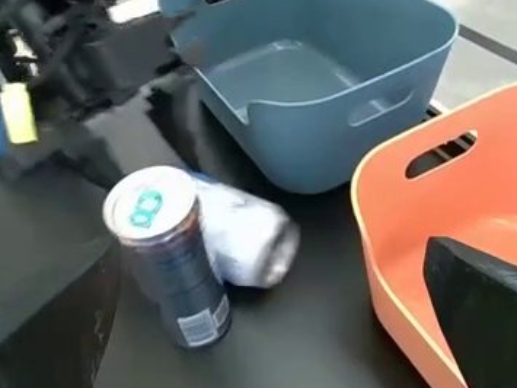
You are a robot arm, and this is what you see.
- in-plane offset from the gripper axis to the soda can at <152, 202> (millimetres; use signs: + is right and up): -53, -51
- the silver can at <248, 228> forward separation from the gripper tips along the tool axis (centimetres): 20.1
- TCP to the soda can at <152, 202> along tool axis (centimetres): 14.9
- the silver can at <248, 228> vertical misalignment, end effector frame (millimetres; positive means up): -94
